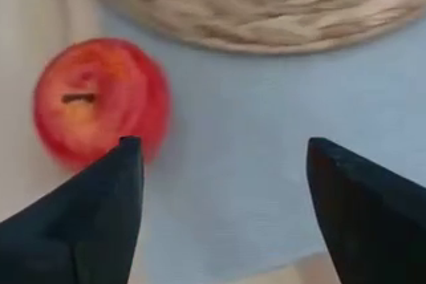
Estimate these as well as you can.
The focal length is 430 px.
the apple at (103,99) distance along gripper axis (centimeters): 11.9
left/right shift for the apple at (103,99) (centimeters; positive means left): +5.8
